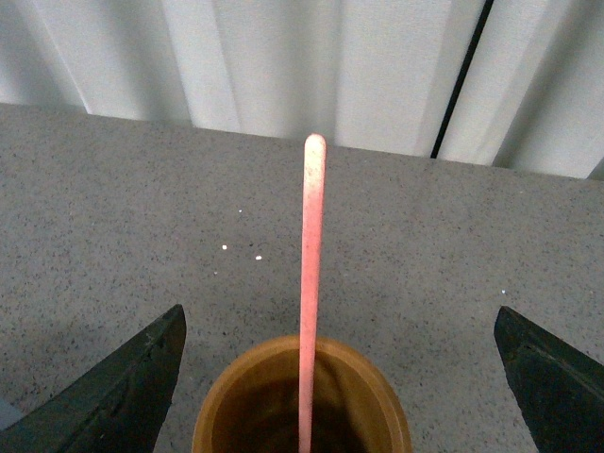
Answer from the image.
<question>What is the true 3D distance from the surface at (x=581, y=77) to the surface at (x=226, y=116)?
(A) 0.380 m (B) 0.243 m</question>
<answer>A</answer>
<question>How far does the surface at (x=454, y=95) lie from the point of view of this shot?
(A) 0.096 m (B) 0.047 m (C) 0.196 m (D) 0.403 m</question>
<answer>D</answer>
<question>From where this photo was taken, how far away is the surface at (x=472, y=27)?
(A) 0.916 m (B) 0.563 m (C) 0.346 m</question>
<answer>C</answer>
